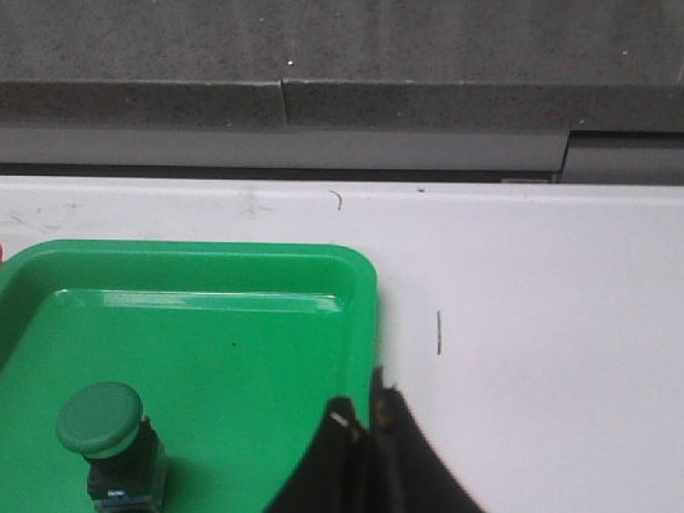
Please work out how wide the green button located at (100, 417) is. Around 3.5 cm across.
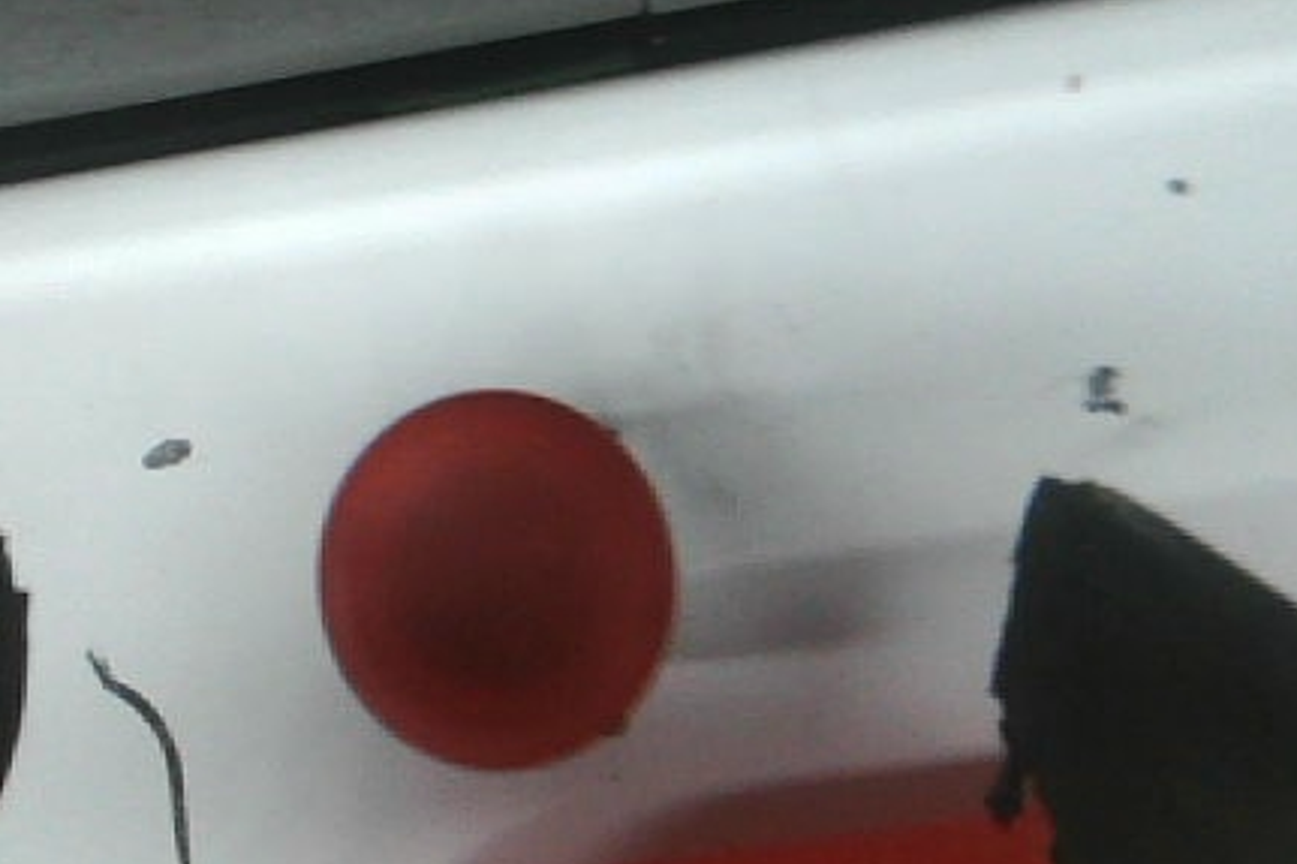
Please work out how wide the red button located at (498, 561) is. Around 3.9 cm across.
